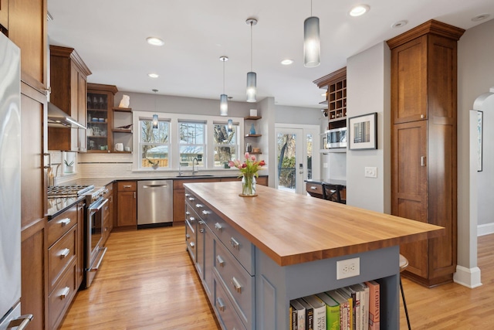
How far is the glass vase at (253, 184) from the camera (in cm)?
245.3
